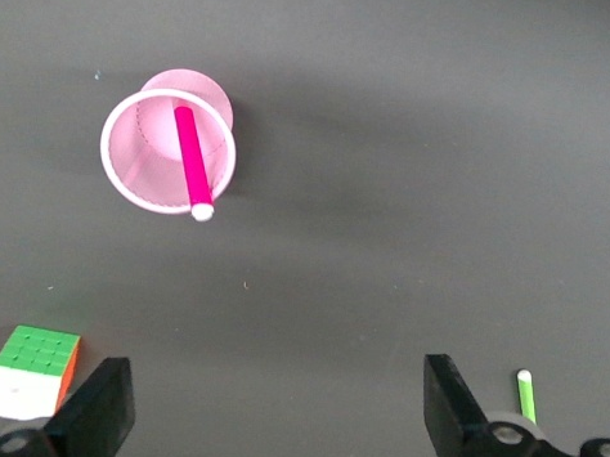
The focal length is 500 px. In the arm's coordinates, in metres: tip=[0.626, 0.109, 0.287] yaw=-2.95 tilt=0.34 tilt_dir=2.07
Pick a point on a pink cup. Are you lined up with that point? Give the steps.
Pink cup: at (140, 146)
Where the gripper would land: (261, 136)
Offset right in the picture ≈ -0.097 m
Offset up in the picture ≈ 0.006 m
Picture right, in the arm's axes = (cos(yaw), sin(yaw)) = (cos(-2.95), sin(-2.95)) = (-0.982, -0.190)
Picture up, in the arm's axes = (-sin(yaw), cos(yaw)) = (0.190, -0.982)
Move = offset right * picture right + offset up * picture up = -0.097 * (-0.982, -0.190) + 0.006 * (0.190, -0.982) = (0.096, 0.013) m
Goal = tip + move = (0.626, 0.109) + (0.096, 0.013) = (0.722, 0.122) m
Distance to move = sqrt(0.096^2 + 0.013^2) = 0.097 m
Lined up (within 0.02 m)? 0.097 >= 0.02, so no
